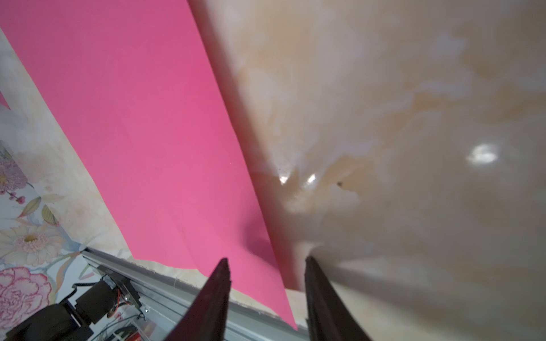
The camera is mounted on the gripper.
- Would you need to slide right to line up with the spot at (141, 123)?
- No.
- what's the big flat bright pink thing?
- It looks like a sheet of pink paper.
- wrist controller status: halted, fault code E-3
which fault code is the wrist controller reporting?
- E-3
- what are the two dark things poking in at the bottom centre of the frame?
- Those look like the tips of the gripper's fingers.
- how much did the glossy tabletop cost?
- Can't tell the price from a photo.
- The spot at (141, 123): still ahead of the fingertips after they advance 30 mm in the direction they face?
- Yes.
